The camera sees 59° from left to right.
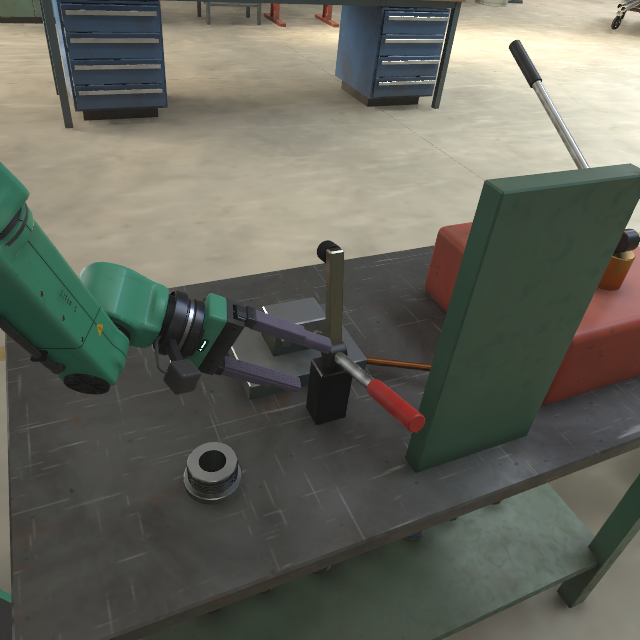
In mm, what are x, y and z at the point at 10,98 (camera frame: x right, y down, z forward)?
(-2231, -1597, 4067)

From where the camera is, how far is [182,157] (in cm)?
352.1

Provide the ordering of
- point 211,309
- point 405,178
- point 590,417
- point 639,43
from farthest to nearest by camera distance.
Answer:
1. point 639,43
2. point 405,178
3. point 590,417
4. point 211,309

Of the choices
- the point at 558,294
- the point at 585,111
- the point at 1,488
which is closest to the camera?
the point at 558,294

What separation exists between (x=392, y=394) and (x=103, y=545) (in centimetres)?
37.9

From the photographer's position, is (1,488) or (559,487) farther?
(559,487)

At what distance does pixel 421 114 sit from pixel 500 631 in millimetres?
4094

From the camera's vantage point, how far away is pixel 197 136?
12.531 ft

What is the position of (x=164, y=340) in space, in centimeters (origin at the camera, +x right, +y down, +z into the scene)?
(-15.5, 2.0, 56.2)

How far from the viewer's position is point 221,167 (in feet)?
11.339

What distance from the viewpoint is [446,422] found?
729mm

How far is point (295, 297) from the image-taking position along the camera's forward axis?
1.081 m

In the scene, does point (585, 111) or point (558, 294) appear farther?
point (585, 111)

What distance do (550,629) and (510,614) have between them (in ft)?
0.328

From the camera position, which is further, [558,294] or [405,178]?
[405,178]

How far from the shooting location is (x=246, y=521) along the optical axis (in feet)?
2.288

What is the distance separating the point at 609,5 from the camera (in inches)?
449.68

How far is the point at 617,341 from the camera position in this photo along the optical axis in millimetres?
864

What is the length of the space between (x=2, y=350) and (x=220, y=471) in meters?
1.673

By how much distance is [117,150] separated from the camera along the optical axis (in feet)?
11.531

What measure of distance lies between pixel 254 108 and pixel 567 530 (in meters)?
3.855

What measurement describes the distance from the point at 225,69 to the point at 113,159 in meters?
2.244

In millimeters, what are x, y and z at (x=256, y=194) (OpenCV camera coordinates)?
(-361, -714, 3208)
